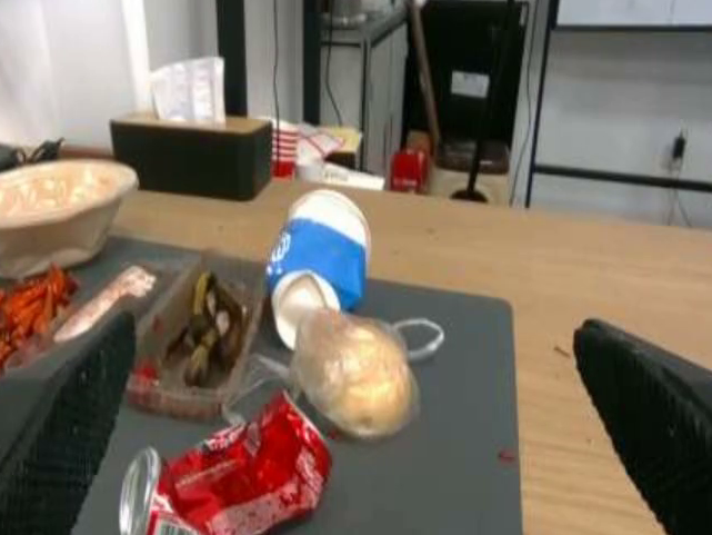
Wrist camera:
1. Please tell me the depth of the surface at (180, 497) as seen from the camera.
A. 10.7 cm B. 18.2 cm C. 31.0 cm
C
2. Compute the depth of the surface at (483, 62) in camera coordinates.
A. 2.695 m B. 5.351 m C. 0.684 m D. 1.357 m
A
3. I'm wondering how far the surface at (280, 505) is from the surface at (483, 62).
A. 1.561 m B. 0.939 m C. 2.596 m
C
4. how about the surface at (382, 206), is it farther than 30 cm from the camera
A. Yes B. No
A
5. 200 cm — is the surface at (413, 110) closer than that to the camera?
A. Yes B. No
B
